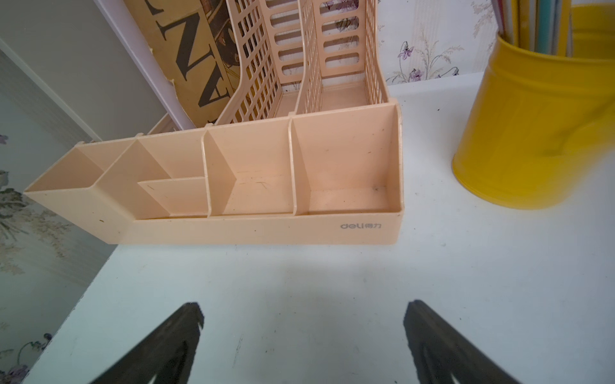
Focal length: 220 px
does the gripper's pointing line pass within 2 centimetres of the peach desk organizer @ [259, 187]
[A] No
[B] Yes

[A] No

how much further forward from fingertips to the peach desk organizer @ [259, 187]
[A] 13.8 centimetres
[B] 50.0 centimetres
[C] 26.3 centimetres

[A] 13.8 centimetres

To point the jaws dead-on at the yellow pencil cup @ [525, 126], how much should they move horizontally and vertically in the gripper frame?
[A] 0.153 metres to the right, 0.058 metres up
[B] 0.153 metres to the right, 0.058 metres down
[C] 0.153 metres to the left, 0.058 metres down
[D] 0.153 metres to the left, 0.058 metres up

[A] 0.153 metres to the right, 0.058 metres up

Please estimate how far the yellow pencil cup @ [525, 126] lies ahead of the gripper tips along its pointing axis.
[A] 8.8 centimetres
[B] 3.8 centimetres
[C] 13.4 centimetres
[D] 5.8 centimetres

[A] 8.8 centimetres

